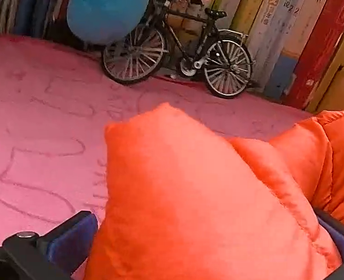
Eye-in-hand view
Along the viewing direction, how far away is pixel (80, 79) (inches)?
About 11.3 in.
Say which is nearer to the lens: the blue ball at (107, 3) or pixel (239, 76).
The blue ball at (107, 3).
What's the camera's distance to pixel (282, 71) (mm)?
About 386 mm.
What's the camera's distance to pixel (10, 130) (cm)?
About 20.7 cm.
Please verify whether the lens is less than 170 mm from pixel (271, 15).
Nope.
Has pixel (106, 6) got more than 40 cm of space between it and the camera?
Nope.
